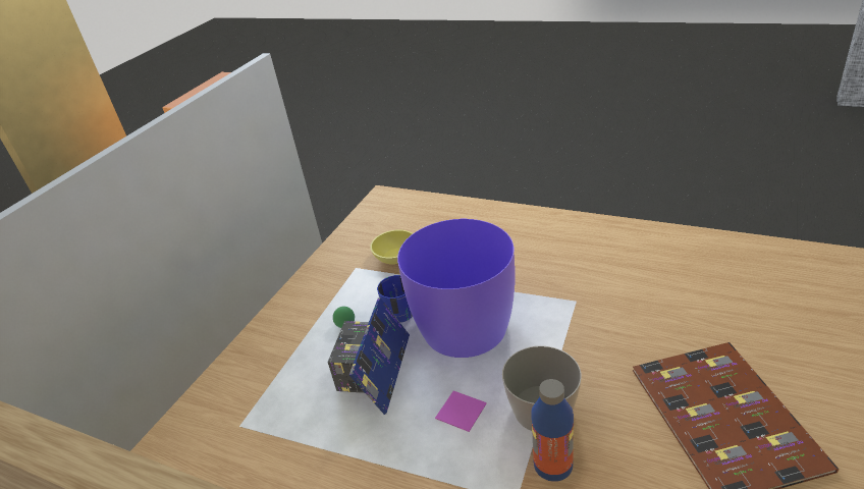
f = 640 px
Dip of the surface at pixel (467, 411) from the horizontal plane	0°
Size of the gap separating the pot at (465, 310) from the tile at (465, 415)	6.9 centimetres
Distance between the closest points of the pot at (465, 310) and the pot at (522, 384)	7.5 centimetres
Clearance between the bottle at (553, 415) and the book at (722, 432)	14.9 centimetres
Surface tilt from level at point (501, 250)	88°
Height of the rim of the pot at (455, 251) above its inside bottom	15.8 centimetres
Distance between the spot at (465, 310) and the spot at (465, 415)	15.7 centimetres
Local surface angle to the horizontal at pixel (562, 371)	80°
